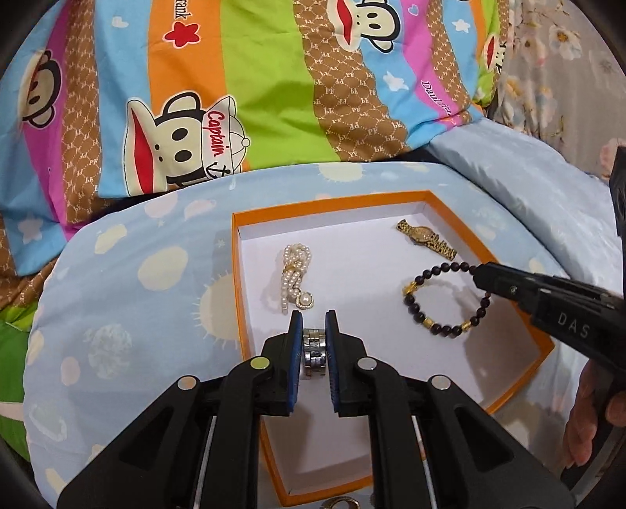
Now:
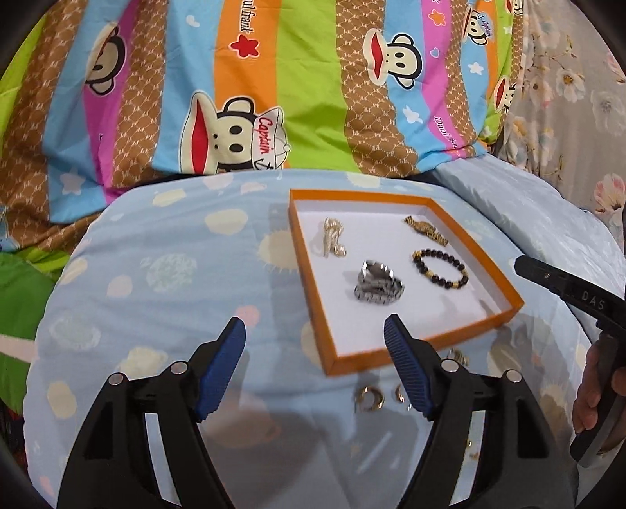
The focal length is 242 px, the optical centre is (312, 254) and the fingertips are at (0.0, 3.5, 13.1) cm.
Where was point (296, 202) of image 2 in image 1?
[242, 230]
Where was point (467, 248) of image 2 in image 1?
[477, 257]
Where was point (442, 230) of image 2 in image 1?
[447, 234]
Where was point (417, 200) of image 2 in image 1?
[410, 196]
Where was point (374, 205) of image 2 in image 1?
[353, 211]
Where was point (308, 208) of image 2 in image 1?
[261, 233]
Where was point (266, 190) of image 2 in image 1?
[214, 210]
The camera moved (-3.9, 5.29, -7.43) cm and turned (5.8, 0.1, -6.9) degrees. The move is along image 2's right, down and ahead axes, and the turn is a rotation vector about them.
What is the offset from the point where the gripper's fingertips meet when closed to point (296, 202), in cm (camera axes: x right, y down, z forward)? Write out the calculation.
In image 1: (242, 230)
Lens distortion: small
Without the rotation = (242, 230) rotated by (-5.8, -0.1, 6.9) degrees = (244, 246)
Disparity in x = 244 - 296 = -52 px
Pixels from centre = 244 - 312 = -68 px
Depth = (focal length * move right - pixels from centre * move ahead) / disparity = (242 * (-3.9) - (-68) * (-7.43)) / (-52) = (-943.8 - 505.24) / (-52) = -1449.04 / (-52) = 27.9 cm
Right of the camera = (x - centre x) * depth / focal length = (296 - 312) * 27.9 / 242 = -1.8 cm
Down from the camera = (y - centre y) * depth / focal length = (202 - 254) * 27.9 / 242 = -6.0 cm
Offset = (right, down, depth) - fingertips = (-1.8, -6.0, 27.9) - (0.0, 3.5, 13.1) = (-1.8, -9.5, 14.8) cm
Would the fingertips close on that exact spot? no
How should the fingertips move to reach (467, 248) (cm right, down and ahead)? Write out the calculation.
In image 1: (477, 257)
Lens distortion: too large to triangulate
Estimated depth: about 25.4 cm
Right of the camera: about 19.1 cm
Down from the camera: about -0.7 cm
Offset = (right, down, depth) - fingertips = (19.1, -0.7, 25.4) - (0.0, 3.5, 13.1) = (19.1, -4.2, 12.3) cm
Would the fingertips close on that exact spot? no
